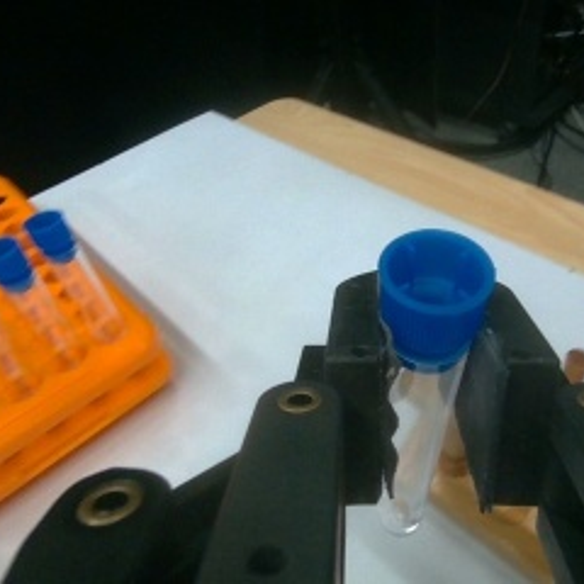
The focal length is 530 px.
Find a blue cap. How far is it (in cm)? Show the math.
Pixel: (436, 273)
Edges: (435, 229), (435, 366)
Span in the image = 366 - 229 = 137 px
Physical span ≈ 1.9 cm
Depth = focal length × physical span / span in the image = 530 × 1.9 / 137 = 7.4 cm
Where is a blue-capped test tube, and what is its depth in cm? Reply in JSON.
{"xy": [47, 225], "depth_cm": 21.8}
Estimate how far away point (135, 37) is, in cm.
109.4
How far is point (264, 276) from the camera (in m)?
0.358
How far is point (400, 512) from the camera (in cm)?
13.3
